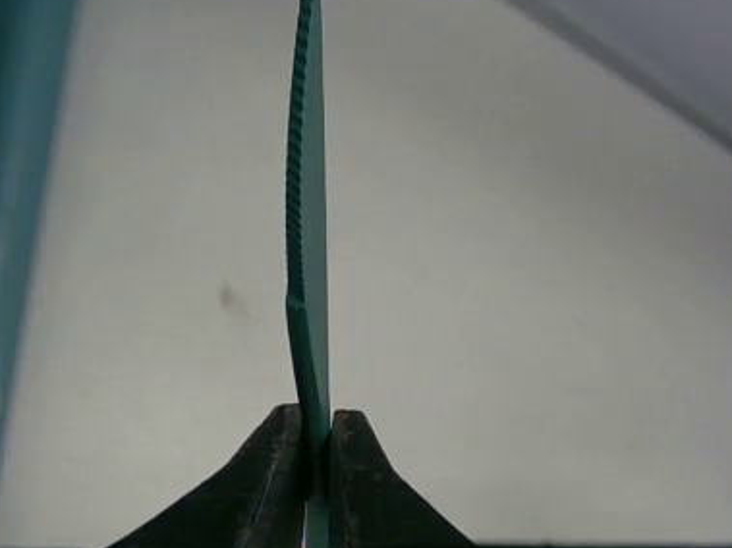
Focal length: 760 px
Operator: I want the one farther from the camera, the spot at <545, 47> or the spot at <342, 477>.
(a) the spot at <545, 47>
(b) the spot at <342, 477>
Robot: a
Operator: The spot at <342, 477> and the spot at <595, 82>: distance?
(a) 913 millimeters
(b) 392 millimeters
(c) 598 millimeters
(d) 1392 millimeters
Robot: c
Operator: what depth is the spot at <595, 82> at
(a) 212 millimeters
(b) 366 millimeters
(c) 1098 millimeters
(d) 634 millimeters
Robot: d
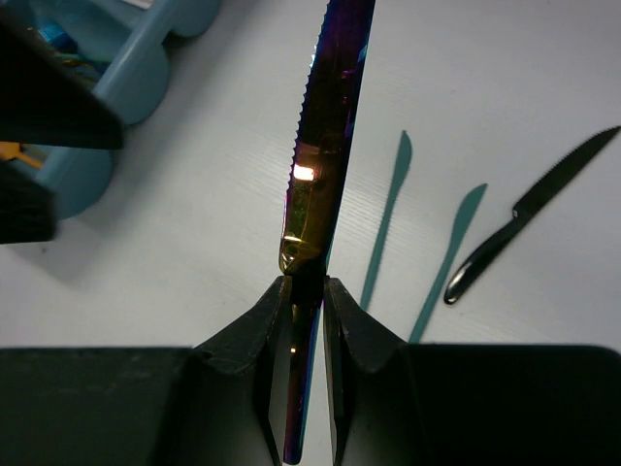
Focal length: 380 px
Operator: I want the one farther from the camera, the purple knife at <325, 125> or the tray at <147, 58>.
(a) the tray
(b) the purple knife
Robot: a
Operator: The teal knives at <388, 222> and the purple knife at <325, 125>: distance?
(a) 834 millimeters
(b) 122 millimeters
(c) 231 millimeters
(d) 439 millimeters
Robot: c
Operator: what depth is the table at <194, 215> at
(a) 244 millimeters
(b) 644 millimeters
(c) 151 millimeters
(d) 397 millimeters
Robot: d
